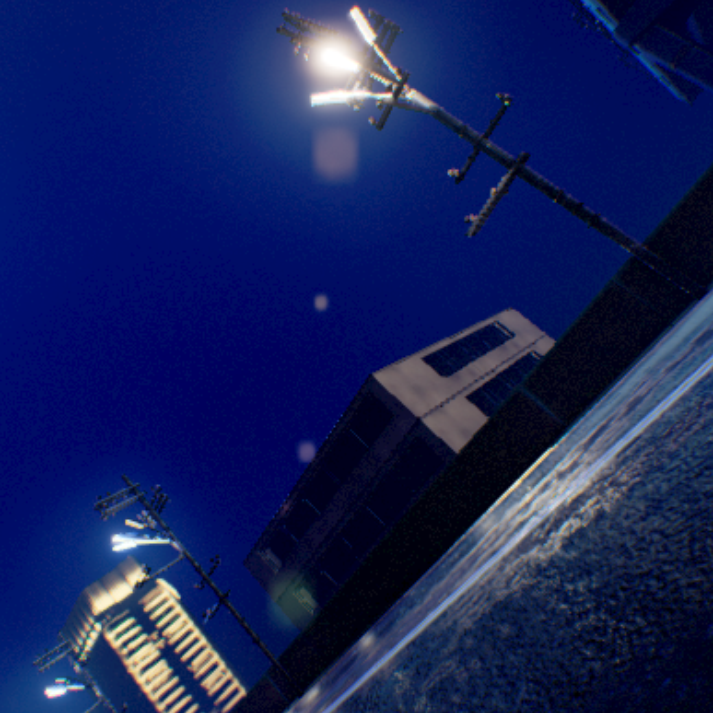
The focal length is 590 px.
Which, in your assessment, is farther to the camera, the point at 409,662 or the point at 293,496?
the point at 293,496

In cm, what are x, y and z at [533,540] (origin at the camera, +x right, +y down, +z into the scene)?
(124, 131, 425)

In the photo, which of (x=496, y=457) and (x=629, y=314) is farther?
(x=496, y=457)

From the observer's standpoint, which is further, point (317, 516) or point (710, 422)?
point (317, 516)

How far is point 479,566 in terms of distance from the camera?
18.9 ft

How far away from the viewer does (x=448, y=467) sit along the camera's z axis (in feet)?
46.6

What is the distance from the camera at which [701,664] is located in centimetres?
118

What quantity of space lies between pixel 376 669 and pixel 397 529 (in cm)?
951

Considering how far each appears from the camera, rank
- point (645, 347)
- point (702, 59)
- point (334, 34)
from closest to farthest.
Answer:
point (645, 347) → point (334, 34) → point (702, 59)

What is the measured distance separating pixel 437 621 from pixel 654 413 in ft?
8.06

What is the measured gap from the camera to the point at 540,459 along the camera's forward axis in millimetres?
12188

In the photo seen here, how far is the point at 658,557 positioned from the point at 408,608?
840 cm

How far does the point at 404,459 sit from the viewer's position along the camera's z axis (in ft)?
92.0

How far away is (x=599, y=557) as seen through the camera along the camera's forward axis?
2.43m

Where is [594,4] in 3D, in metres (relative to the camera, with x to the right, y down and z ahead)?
(14.43, -21.55, 37.78)

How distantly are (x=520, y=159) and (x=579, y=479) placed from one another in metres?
8.12

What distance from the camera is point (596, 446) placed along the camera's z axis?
573 centimetres

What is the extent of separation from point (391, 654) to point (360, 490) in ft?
76.6

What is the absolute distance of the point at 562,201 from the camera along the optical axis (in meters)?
11.2

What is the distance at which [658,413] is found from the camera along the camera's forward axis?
4174mm

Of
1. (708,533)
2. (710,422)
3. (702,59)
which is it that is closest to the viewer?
(708,533)

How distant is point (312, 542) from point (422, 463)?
28.0ft

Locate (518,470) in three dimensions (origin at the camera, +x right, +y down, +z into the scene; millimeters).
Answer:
(3532, 2543, 13273)
